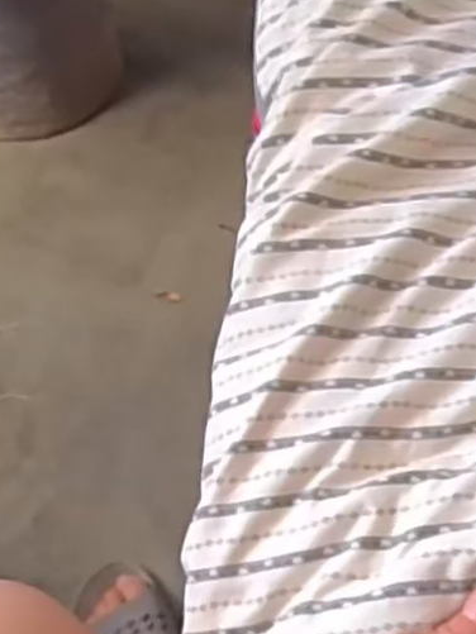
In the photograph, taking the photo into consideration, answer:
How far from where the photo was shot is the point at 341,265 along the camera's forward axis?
1.546 feet

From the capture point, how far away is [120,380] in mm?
1137

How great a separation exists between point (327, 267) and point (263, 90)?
172 mm

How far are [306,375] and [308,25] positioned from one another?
0.258m

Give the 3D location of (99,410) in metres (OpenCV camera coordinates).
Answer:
(-0.168, 0.115, 1.097)

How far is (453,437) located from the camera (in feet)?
1.366

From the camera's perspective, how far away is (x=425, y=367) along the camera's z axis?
0.424m

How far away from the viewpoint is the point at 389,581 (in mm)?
370

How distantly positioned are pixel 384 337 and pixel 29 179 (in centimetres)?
89.7

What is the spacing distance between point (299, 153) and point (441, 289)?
0.407 ft

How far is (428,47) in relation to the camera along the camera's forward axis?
0.557m

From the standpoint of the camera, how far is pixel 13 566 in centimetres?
93.9

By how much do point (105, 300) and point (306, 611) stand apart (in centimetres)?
82.5

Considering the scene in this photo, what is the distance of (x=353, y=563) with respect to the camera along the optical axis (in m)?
0.384

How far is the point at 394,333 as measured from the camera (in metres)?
0.442

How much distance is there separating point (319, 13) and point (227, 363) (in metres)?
0.250

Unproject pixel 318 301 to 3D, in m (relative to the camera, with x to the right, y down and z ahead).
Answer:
(0.040, -0.007, 0.455)

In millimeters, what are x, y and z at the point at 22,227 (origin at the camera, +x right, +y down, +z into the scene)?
(-279, -113, 1200)
